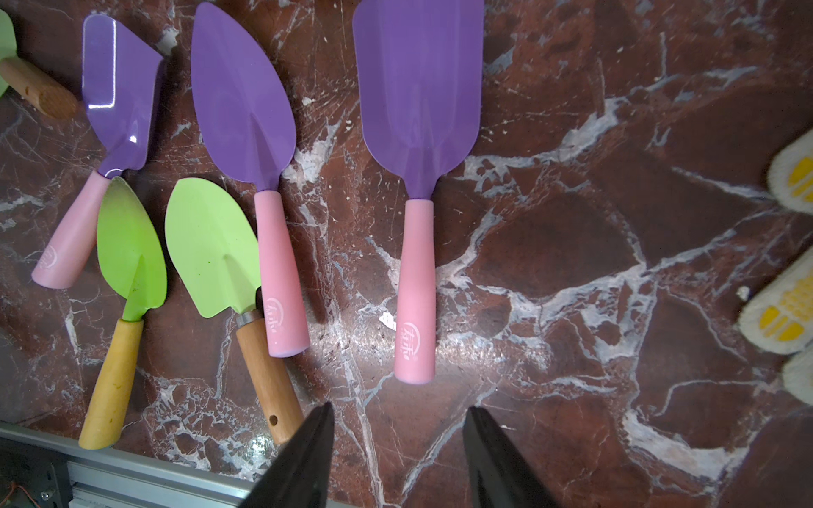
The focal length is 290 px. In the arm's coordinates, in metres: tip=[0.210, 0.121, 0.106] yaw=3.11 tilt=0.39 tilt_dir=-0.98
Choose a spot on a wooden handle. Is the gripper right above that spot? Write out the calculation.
Wooden handle: at (266, 369)
Where the gripper would land: (429, 329)
Error right in the image ≈ -0.113 m
Error up in the image ≈ -0.041 m
Image right, in the arm's axes = (cos(yaw), sin(yaw)) = (cos(3.11), sin(3.11)) = (-1.000, 0.032)
Image up, in the arm's axes = (-sin(yaw), cos(yaw)) = (-0.032, -1.000)
Move = error right · image right + error up · image up = -0.113 · (-1.000, 0.032) + (-0.041) · (-0.032, -1.000) = (0.114, 0.037) m
Target = tip + move = (0.210, 0.121) + (0.114, 0.037) = (0.324, 0.158) m
Length of the move = √(0.114² + 0.037²) = 0.120 m
Lined up (within 0.02 m)? 0.120 ≥ 0.02, so no
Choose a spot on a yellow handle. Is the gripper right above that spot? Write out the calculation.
Yellow handle: at (103, 426)
Where the gripper would land: (429, 329)
Error right in the image ≈ -0.265 m
Error up in the image ≈ -0.103 m
Image right, in the arm's axes = (cos(yaw), sin(yaw)) = (cos(3.11), sin(3.11)) = (-1.000, 0.032)
Image up, in the arm's axes = (-sin(yaw), cos(yaw)) = (-0.032, -1.000)
Move = error right · image right + error up · image up = -0.265 · (-1.000, 0.032) + (-0.103) · (-0.032, -1.000) = (0.268, 0.095) m
Target = tip + move = (0.210, 0.121) + (0.268, 0.095) = (0.478, 0.216) m
Length of the move = √(0.268² + 0.095²) = 0.284 m
Lined up (within 0.02 m)? 0.284 ≥ 0.02, so no
